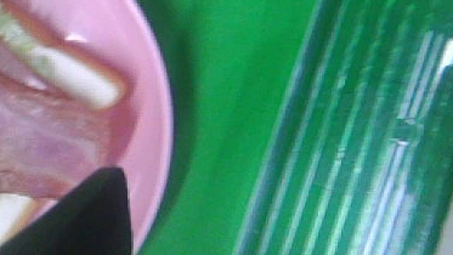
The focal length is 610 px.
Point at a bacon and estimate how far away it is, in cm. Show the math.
Location: (44, 140)
Endpoints: (7, 192), (46, 91)
Span in the image = √((46 - 7)² + (192 - 91)²) = 108 px
Actual span ≈ 4.4 cm
Depth = focal length · actual span / span in the image = 610 · 4.4 / 108 = 24.9 cm
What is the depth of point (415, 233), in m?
0.311
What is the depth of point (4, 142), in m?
0.251
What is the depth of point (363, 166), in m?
0.307
